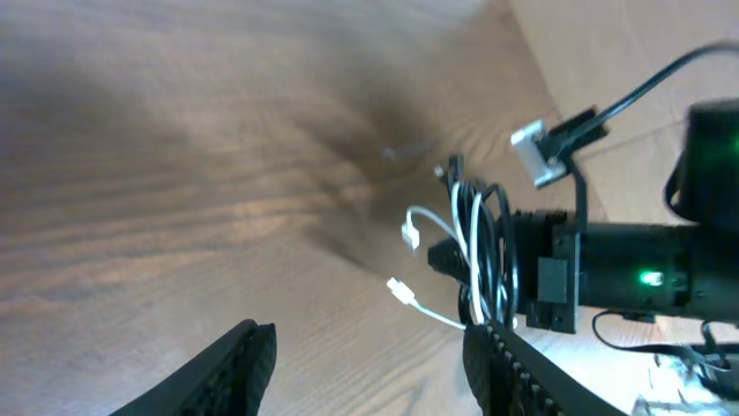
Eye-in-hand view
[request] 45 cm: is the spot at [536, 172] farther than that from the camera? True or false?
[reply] false
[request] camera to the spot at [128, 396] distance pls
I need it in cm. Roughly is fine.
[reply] about 22 cm
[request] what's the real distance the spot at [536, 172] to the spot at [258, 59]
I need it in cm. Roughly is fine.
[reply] about 27 cm
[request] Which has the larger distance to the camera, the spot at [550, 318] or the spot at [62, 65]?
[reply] the spot at [62, 65]
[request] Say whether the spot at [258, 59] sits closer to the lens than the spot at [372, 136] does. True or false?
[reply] true
